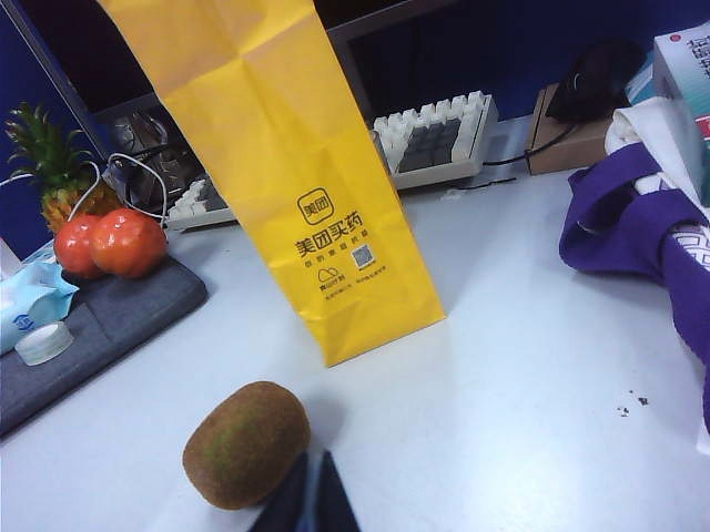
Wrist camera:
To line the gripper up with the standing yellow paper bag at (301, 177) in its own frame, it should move 1.2 inches left and 1.2 inches down.
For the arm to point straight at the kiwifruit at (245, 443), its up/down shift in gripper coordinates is 5.4 inches down.
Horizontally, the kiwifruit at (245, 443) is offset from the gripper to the left.
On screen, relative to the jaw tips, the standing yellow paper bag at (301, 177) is higher.
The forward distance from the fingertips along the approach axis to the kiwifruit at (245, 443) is 4.5 inches.
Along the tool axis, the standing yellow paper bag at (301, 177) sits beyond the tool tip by 8.6 inches.
